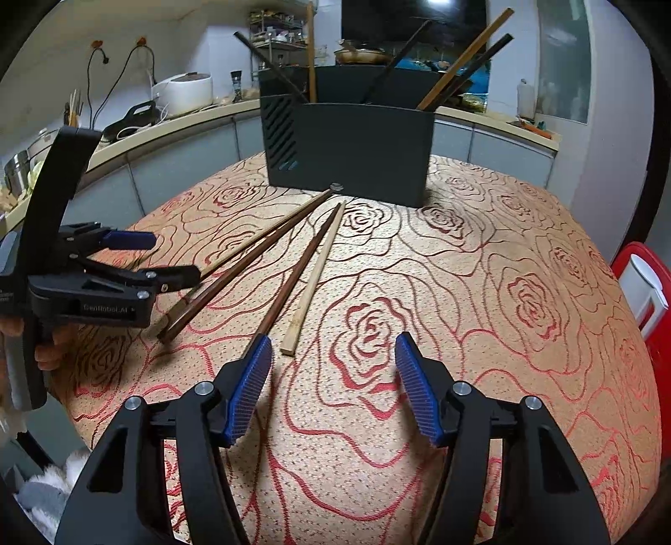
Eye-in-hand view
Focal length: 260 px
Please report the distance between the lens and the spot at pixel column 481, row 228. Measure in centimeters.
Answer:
I'd say 25.2 cm.
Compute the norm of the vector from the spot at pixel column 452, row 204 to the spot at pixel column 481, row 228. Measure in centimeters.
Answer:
My estimate is 6.0 cm.
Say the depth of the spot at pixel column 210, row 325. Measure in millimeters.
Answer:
154 mm or so.
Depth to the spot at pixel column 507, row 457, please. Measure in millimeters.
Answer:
I'd estimate 51 mm.
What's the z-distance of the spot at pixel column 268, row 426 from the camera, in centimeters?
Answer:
I'd estimate 10.7 cm.
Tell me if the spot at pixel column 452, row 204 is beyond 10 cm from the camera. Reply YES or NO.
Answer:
YES
